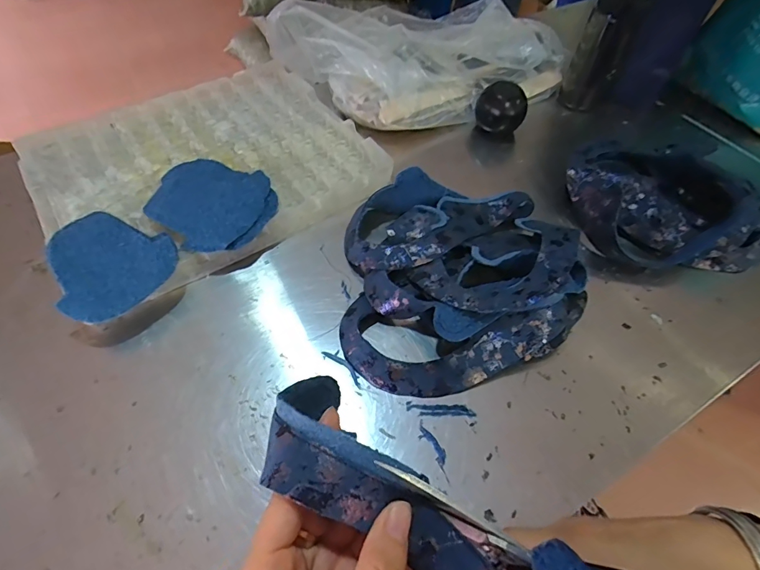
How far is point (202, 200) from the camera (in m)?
0.535
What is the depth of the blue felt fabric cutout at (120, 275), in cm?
46.9
